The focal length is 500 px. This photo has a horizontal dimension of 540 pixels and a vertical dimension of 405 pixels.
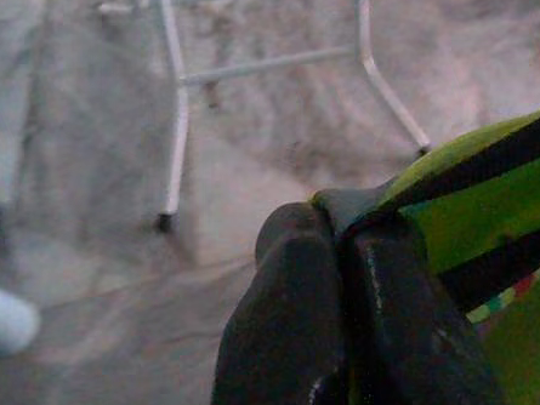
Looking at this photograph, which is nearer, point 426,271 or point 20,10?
point 426,271

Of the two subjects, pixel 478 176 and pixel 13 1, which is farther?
pixel 13 1

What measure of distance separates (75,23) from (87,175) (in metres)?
0.41

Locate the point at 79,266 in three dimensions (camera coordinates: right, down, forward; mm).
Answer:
(-312, 105, 829)

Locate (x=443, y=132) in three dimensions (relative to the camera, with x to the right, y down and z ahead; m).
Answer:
(0.350, -0.140, 0.972)

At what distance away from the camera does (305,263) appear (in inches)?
2.67

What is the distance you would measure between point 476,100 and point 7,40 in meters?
1.01

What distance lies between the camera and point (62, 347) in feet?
2.50

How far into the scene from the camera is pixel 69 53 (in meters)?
1.06

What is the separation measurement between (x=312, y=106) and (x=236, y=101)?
0.510ft

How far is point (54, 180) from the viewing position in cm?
90.7

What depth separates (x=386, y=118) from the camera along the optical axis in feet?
3.25

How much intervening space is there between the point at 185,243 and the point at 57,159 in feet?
0.98

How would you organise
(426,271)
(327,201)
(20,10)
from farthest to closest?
(20,10)
(327,201)
(426,271)

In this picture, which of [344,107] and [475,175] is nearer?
[475,175]

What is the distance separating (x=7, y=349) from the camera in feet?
2.41

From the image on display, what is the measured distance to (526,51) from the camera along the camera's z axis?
3.644 feet

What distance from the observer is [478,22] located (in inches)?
45.65

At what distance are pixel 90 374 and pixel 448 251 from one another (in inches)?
29.56

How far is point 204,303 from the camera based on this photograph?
2.608 ft

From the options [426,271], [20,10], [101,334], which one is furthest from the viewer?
[20,10]

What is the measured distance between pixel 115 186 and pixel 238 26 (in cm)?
47.9

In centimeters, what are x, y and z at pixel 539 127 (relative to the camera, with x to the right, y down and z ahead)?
(4.5, -1.2, 7.9)
